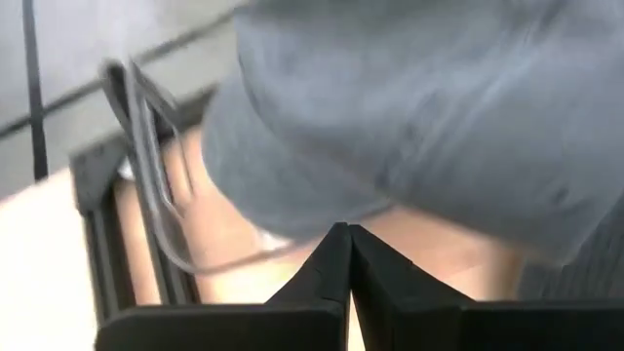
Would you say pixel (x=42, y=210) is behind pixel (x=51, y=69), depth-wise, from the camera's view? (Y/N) N.
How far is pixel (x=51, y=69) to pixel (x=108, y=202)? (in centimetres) They're about 190.5 centimeters apart.
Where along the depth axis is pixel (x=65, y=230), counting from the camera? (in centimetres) Around 28.2 centimeters.
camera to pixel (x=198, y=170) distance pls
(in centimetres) That's 27.9 centimeters.
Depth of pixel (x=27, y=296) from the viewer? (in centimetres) Depth: 27.3 centimeters.
